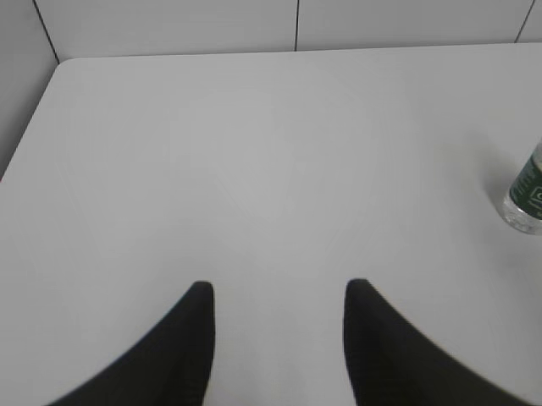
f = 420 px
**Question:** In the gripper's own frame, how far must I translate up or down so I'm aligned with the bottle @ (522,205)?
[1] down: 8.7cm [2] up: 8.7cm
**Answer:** [1]

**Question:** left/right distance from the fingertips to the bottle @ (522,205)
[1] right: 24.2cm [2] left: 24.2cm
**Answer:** [1]

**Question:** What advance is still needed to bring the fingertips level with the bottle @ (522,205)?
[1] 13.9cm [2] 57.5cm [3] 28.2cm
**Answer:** [3]

